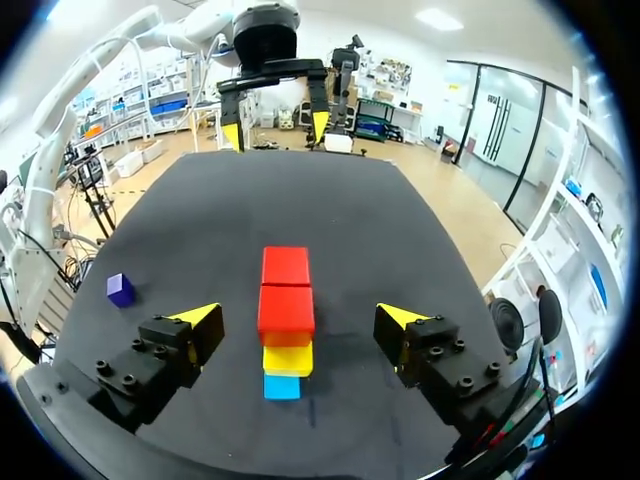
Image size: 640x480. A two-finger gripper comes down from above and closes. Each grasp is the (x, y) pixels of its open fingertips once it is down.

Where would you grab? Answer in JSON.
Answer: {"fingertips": [[248, 316], [324, 317]]}

